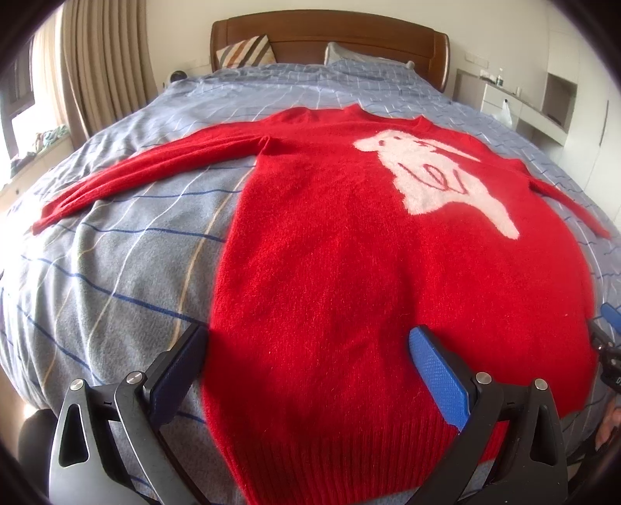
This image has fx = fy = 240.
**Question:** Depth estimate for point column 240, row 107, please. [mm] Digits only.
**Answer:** 384

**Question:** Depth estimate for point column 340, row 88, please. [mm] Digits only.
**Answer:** 761

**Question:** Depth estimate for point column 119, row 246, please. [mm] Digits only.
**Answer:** 127

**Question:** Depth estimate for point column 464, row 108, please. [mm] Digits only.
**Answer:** 695

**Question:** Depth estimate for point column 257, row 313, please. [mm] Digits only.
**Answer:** 106

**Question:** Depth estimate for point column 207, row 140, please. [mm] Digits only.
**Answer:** 250

